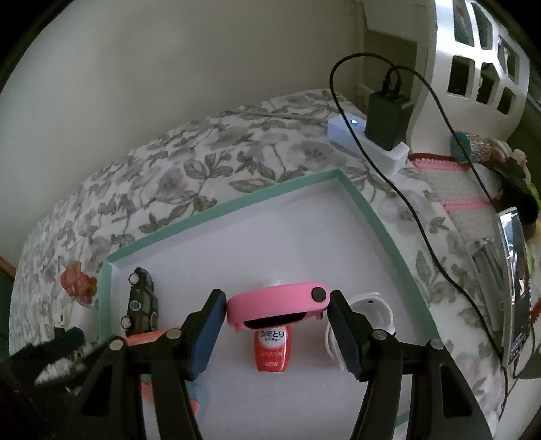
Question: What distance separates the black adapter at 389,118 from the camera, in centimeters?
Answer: approx. 17.3cm

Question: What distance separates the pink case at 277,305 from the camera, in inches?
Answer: approx. 3.9in

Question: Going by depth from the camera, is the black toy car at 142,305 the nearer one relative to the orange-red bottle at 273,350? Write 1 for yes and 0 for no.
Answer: 0

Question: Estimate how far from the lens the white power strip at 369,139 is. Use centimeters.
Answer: approx. 22.0cm

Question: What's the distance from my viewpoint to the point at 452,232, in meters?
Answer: approx. 0.174m

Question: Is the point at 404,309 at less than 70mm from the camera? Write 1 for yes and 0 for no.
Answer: 0

